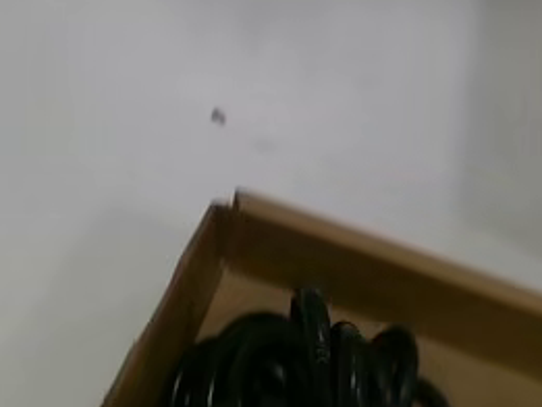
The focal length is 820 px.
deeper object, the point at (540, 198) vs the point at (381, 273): the point at (540, 198)
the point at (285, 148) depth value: 328 mm
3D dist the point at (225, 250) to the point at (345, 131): 82 mm
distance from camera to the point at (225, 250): 284 mm
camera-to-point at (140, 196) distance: 314 mm
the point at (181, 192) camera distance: 316 mm
